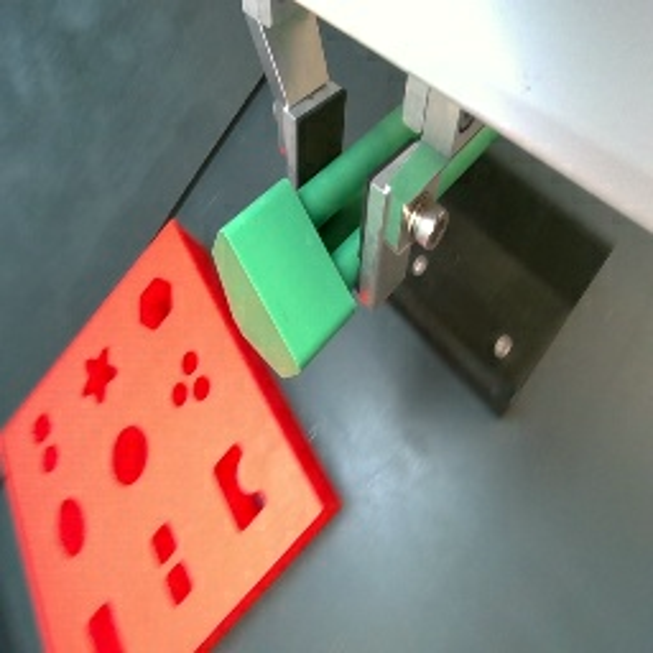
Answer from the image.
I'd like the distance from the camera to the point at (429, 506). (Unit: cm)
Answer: 28.6 centimetres
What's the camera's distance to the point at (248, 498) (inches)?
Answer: 12.0 inches
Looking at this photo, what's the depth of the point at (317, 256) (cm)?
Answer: 13.4 centimetres
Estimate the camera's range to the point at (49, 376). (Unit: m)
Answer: 0.365 metres
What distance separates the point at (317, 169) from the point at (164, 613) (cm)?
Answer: 25.9 centimetres
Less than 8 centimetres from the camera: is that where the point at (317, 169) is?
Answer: No
